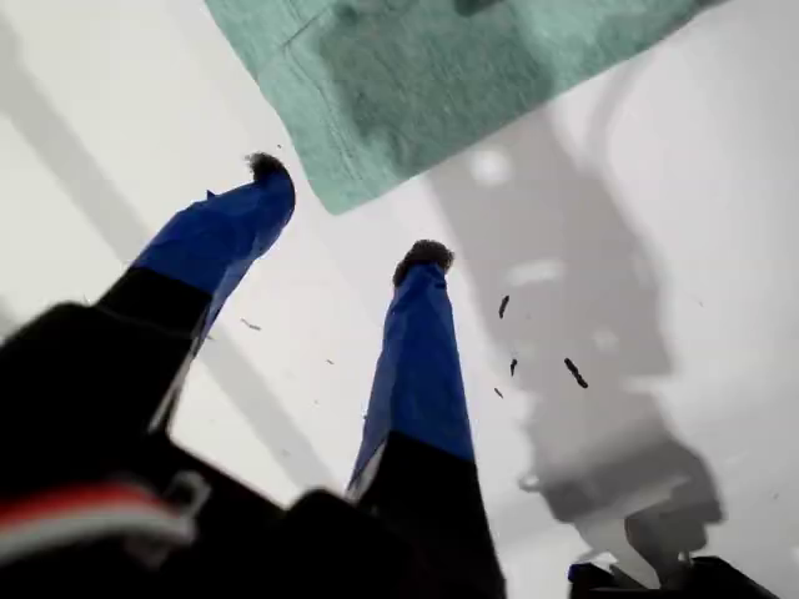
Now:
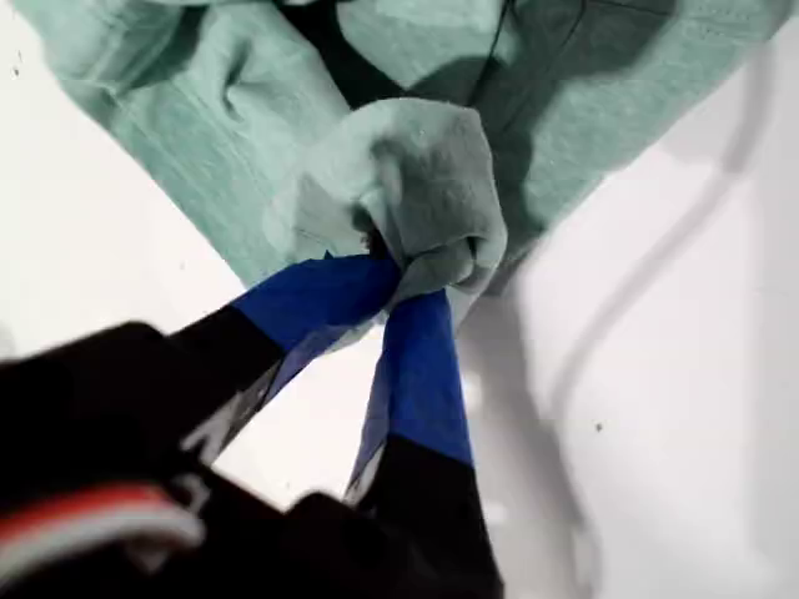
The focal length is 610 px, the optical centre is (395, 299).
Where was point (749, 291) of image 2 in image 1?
out of view
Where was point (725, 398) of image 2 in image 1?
out of view
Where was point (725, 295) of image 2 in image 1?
out of view
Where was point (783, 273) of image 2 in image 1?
out of view
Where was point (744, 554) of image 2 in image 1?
out of view
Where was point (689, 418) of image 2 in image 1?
out of view
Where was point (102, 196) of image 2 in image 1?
out of view
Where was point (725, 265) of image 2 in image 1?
out of view
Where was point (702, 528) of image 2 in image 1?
out of view
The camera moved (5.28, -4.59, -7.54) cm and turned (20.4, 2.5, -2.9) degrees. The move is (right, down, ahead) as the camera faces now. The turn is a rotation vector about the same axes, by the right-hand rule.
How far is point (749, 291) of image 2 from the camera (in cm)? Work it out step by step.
Match in image 1: out of view, so can't triangulate
Depth by eye ≈ 20.8 cm
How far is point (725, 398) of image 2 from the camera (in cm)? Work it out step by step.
Match in image 1: out of view, so can't triangulate
Depth by eye ≈ 22.0 cm
